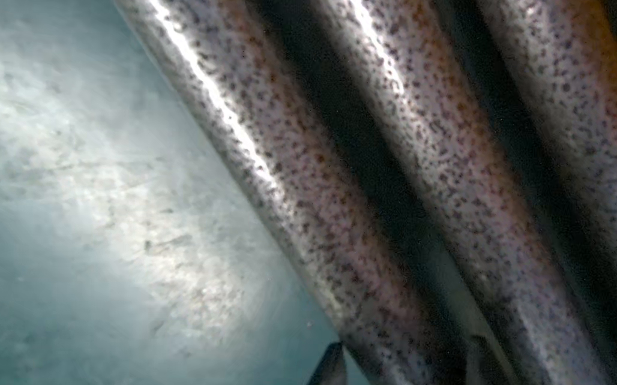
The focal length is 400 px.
depth of the spot at (516, 131) (millimeters): 100
nearer to lens (the spot at (139, 234) / the speckled shaft located at (258, 150)): speckled shaft located at (258, 150)
the spot at (110, 363) distance from viewpoint (millimeters): 128
distance camera to the spot at (84, 365) (millimeters): 128
estimated depth of the spot at (72, 134) (millimeters): 109
camera range to the spot at (119, 52) (millimeters): 102
distance camera to the spot at (545, 297) (millimeters): 86
